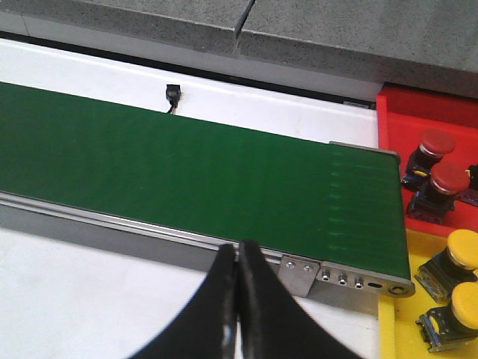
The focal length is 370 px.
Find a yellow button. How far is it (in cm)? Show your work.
Location: (465, 292)
Edges: (464, 283), (464, 325)
Size in the image = 325 - 283 = 42 px
True size: about 3.3 cm
Depth = focal length * true size / size in the image = 370 * 3.3 / 42 = 29.1 cm
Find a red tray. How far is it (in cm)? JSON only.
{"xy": [407, 111], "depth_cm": 55.8}
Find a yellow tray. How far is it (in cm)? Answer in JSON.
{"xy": [402, 342], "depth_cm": 34.5}
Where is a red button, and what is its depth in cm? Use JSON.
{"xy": [437, 141], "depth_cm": 41.4}
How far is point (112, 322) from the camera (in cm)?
34.3
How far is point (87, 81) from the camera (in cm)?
57.4
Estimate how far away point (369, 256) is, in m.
0.323
